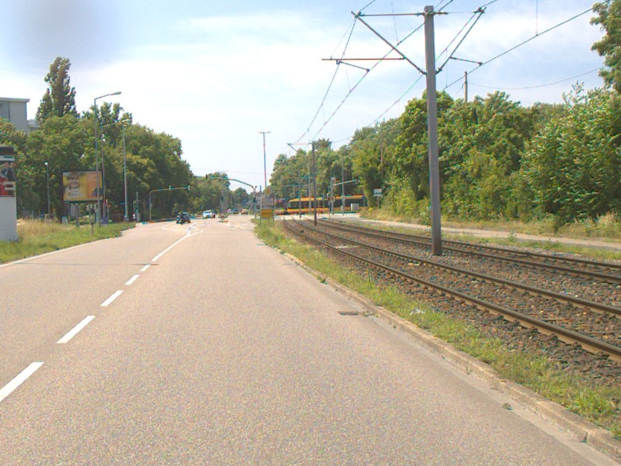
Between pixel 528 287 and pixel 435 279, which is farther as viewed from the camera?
pixel 435 279

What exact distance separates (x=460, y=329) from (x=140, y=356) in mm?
3991

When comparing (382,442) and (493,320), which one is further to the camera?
(493,320)

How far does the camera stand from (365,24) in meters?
29.4

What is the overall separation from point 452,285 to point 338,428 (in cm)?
1225

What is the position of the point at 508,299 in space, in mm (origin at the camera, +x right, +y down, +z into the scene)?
(3293, 1047, 16159)

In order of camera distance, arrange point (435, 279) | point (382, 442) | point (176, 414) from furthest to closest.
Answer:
point (435, 279) > point (176, 414) > point (382, 442)

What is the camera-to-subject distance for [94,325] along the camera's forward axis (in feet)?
41.6

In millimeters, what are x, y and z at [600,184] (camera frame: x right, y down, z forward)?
(13097, -2093, 44147)

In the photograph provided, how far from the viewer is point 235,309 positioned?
587 inches

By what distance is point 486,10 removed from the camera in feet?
98.0

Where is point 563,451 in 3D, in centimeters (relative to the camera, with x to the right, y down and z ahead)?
(166, 137, 643)

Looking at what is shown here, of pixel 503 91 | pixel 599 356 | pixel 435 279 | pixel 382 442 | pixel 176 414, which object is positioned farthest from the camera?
pixel 503 91

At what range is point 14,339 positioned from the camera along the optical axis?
11.2 m

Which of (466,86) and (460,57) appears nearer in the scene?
(460,57)

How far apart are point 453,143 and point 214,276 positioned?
50528 mm

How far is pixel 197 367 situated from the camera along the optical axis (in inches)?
374

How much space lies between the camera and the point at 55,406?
24.2 ft

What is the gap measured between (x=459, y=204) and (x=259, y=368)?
215 feet

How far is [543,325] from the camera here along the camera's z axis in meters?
12.2

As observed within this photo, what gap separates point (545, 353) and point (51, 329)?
6.23m

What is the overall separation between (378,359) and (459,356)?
0.86m

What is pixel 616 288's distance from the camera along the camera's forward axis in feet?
56.2
